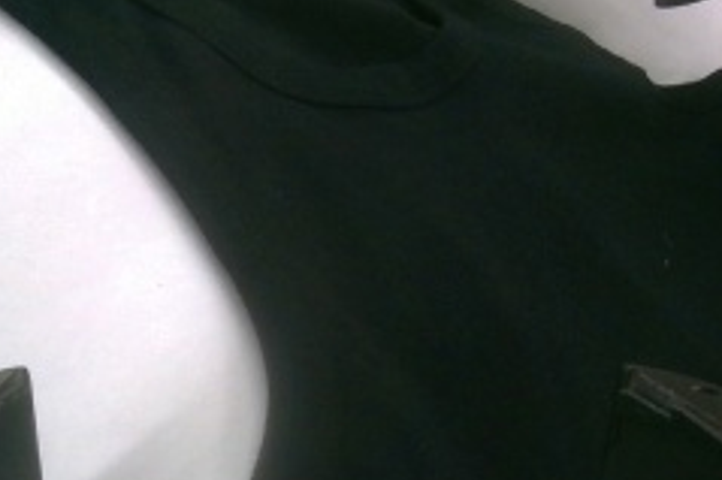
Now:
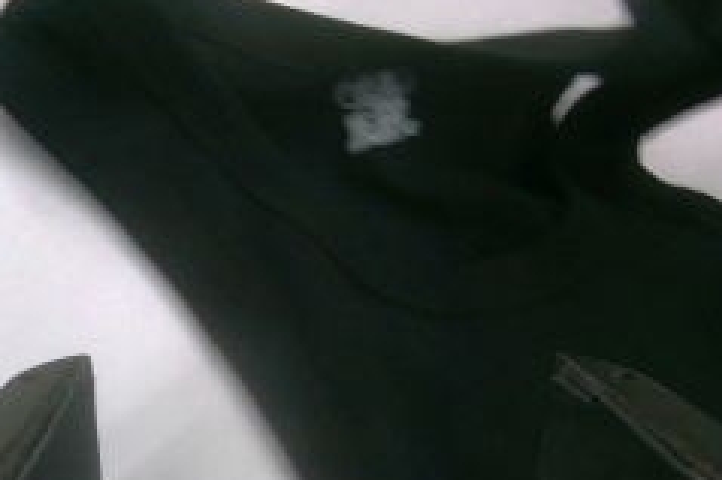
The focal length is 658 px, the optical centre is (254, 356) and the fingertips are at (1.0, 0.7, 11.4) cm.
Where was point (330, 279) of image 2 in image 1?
[225, 71]
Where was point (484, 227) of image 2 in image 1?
[370, 44]
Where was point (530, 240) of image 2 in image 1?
[412, 56]
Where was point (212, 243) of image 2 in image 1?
[120, 40]
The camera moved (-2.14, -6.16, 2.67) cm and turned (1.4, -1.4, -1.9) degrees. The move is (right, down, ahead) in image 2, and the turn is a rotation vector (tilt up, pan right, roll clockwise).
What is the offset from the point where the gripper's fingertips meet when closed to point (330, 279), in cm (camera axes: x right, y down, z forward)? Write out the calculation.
Same point in image 1: (225, 71)
Lens distortion: small
With the camera's turn undone = (225, 71) rotated by (-1.4, 1.4, 1.9) degrees = (250, 90)
Shift in y = 90 − 279 = -189 px
Pixels from centre = 90 − 356 = -266 px
Depth = (focal length × move down − pixels from centre × move ahead) / shift = (658 × (-6.16) − (-266) × 2.67) / (-189) = (-4053.28 − (-710.22)) / (-189) = -3343.06 / (-189) = 17.7 cm
Right of the camera = (x − centre x) × depth / focal length = (330 − 254) × 17.7 / 658 = 2.0 cm
Down from the camera = (y − centre y) × depth / focal length = (279 − 356) × 17.7 / 658 = -2.1 cm
Offset = (right, down, depth) − fingertips = (2.0, -2.1, 17.7) − (1.0, 0.7, 11.4) = (1.0, -2.8, 6.3) cm
Would closing now pinch that exact spot? no
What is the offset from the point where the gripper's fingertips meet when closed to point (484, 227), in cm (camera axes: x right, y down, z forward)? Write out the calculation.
Same point in image 1: (370, 44)
Lens distortion: small
With the camera's turn undone = (370, 44) rotated by (-1.4, 1.4, 1.9) degrees = (395, 66)
Shift in y = 66 − 227 = -161 px
Pixels from centre = 66 − 356 = -290 px
Depth = (focal length × move down − pixels from centre × move ahead) / shift = (658 × (-6.16) − (-290) × 2.67) / (-161) = (-4053.28 − (-774.3)) / (-161) = -3278.98 / (-161) = 20.4 cm
Right of the camera = (x − centre x) × depth / focal length = (484 − 254) × 20.4 / 658 = 7.1 cm
Down from the camera = (y − centre y) × depth / focal length = (227 − 356) × 20.4 / 658 = -4.0 cm
Offset = (right, down, depth) − fingertips = (7.1, -4.0, 20.4) − (1.0, 0.7, 11.4) = (6.1, -4.7, 9.0) cm
Would closing now pinch that exact spot? no
